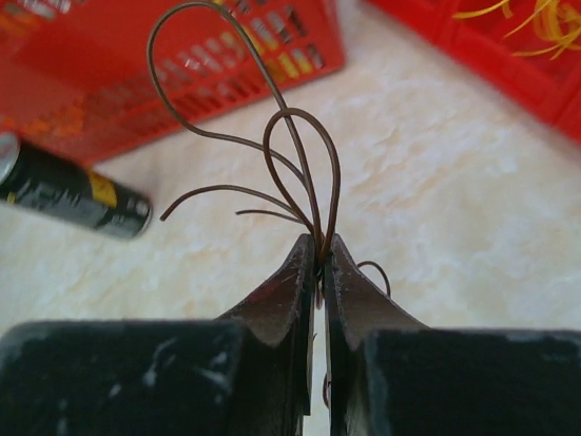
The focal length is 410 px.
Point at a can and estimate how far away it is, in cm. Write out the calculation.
Position in the image: (35, 179)
Opposite edges: (54, 217), (78, 166)
Size in pixels = √((78 - 54)² + (217 - 166)²) = 56 px
Real size ≈ 4.9 cm
Distance = focal length × real size / size in pixels = 410 × 4.9 / 56 = 35.9 cm
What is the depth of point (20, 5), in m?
0.277
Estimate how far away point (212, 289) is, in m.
0.386
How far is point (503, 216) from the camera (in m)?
0.309
